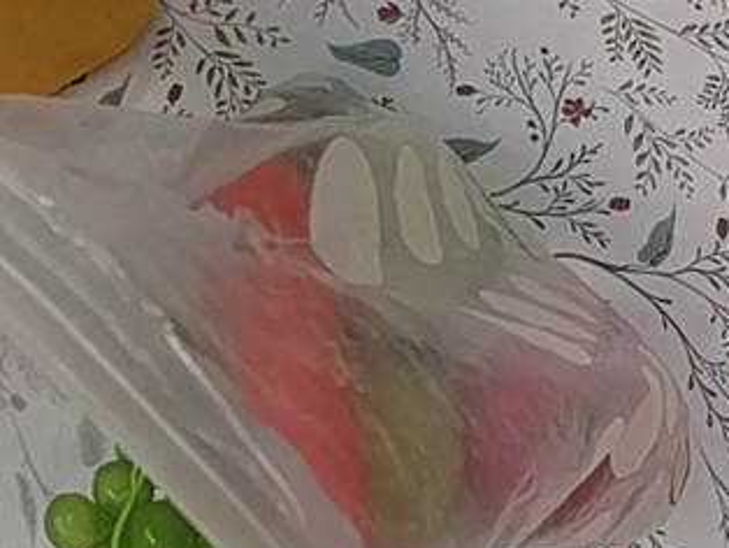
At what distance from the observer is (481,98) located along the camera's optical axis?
343 mm

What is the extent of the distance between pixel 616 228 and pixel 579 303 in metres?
0.041

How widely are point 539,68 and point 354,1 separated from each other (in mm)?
92

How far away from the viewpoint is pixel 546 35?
353 millimetres

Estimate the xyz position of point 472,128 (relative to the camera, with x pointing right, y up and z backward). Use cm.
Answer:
(4.7, 6.3, -33.9)

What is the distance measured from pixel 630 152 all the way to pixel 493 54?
76 mm

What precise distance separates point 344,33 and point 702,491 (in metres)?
0.254

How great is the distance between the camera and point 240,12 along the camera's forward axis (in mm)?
353

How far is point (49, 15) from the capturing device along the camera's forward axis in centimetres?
27.7

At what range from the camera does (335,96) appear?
34.1 centimetres

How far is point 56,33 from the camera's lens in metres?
0.291

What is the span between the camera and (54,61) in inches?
12.05

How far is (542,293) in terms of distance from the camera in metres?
0.306

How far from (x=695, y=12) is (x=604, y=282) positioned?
15.6 centimetres

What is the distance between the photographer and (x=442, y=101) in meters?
0.343

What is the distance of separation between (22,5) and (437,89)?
179mm

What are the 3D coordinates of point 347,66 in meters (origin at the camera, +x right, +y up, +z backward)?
(-0.008, 0.093, -0.346)

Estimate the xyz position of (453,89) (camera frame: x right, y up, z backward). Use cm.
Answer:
(4.0, 8.2, -34.4)
